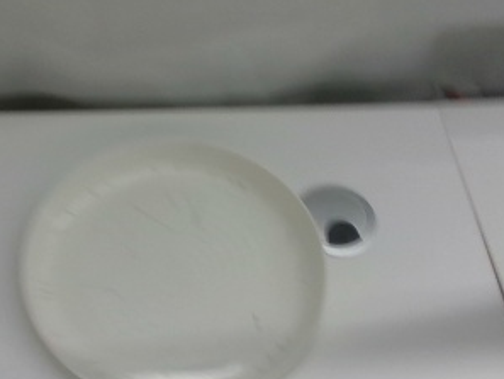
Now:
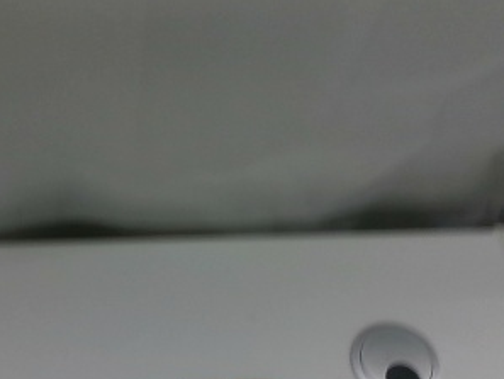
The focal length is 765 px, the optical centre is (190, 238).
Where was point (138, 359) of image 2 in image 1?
[97, 218]
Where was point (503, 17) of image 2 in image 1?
out of view
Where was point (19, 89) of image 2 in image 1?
out of view
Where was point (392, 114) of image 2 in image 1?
out of view
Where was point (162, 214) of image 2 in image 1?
[119, 88]
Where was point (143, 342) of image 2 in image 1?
[102, 203]
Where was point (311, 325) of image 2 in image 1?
[260, 187]
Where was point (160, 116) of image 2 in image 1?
out of view
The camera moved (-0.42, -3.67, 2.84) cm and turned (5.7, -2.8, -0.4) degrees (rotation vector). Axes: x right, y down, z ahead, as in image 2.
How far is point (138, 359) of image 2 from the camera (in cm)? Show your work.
Match in image 1: (97, 218)
Lens distortion: small
Corrected for the turn = (97, 218) rotated by (-5.7, 2.8, 0.4) degrees = (134, 294)
Shift in y = 294 - 359 = -65 px
Pixels from centre = 294 - 238 = 56 px
Depth = (focal length × move down - pixels from centre × move ahead) / shift = (765 × (-3.67) - 56 × 2.84) / (-65) = (-2807.55 - 159.04) / (-65) = -2966.59 / (-65) = 45.6 cm
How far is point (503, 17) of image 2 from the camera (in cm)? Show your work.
Match in image 1: out of view, so can't triangulate
Estimated depth ≈ 44.7 cm
